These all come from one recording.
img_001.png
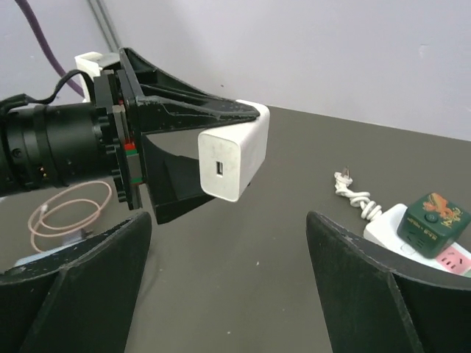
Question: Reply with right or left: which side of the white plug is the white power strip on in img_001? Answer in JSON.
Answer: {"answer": "right"}

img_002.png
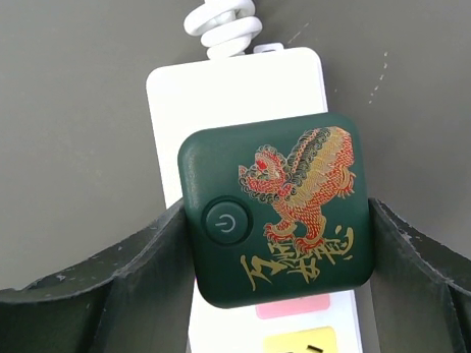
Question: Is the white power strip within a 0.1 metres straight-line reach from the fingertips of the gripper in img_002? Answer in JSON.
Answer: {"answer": true}

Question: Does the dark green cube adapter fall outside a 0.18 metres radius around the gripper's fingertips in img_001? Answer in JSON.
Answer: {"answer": true}

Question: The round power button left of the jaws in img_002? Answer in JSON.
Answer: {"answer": true}

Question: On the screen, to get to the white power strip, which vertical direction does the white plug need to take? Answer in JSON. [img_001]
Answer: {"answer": "down"}

